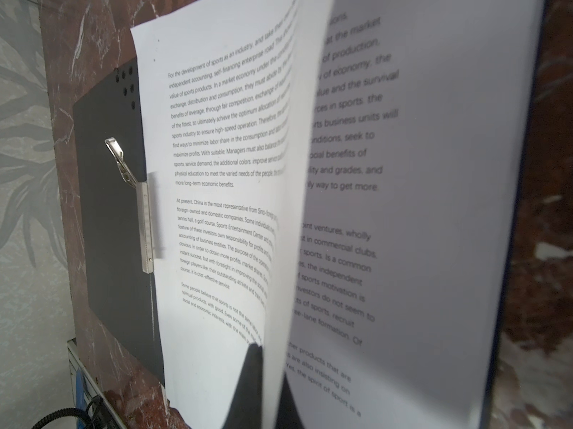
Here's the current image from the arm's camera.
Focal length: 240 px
How far does the camera sit from pixel [420, 44]? No need to be exact.
9 centimetres.
Could you tell me how far apart pixel [191, 95] and pixel [156, 174] really are? No need to be exact.
7 centimetres.
Pixel [156, 174] — depth? No need to be exact.
20 centimetres.
Report the point-to-point distance between pixel [54, 300] and pixel [378, 148]. No need to be exact.
74 centimetres.
Range to pixel [3, 389]? No need to be exact.
44 centimetres.
